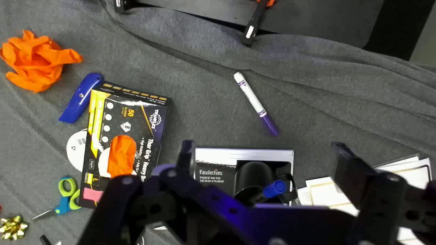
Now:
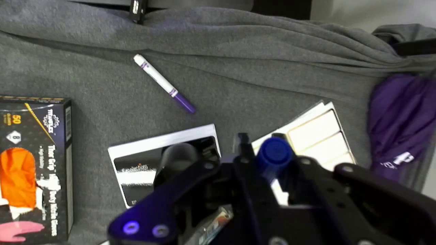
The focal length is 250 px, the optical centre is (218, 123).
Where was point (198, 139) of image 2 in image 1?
[275, 161]
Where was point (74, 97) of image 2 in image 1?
[174, 98]
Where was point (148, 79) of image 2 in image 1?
[242, 96]
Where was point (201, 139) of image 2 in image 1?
[278, 161]
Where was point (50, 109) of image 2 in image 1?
[157, 109]
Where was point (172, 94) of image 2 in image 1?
[260, 115]
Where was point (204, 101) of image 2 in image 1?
[289, 127]
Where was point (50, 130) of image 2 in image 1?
[153, 127]
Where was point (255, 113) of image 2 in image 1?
hidden
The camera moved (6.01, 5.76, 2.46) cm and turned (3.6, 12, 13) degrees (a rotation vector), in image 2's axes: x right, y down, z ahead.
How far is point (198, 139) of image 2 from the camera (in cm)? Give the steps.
Match in image 1: (275, 161)
Lens distortion: small
Without the rotation = (275, 161) rotated by (-3.6, -12, -13) degrees = (231, 168)
Shift in x = 231 - 198 = 33 px
Pixels from centre = 231 - 218 = 13 px
Depth = (focal length * move right - pixels from centre * move ahead) / shift = (250 * 6.01 - 13 * 2.46) / 33 = (1502.5 - 31.98) / 33 = 1470.52 / 33 = 44.6 cm
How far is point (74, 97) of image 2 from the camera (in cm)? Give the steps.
Match in image 1: (174, 98)
Lens distortion: small
Without the rotation = (174, 98) rotated by (-3.6, -12, -13) degrees = (115, 130)
Shift in x = 115 - 74 = 41 px
Pixels from centre = 115 - 218 = -103 px
Depth = (focal length * move right - pixels from centre * move ahead) / shift = (250 * 6.01 - (-103) * 2.46) / 41 = (1502.5 - (-253.38)) / 41 = 1755.88 / 41 = 42.8 cm
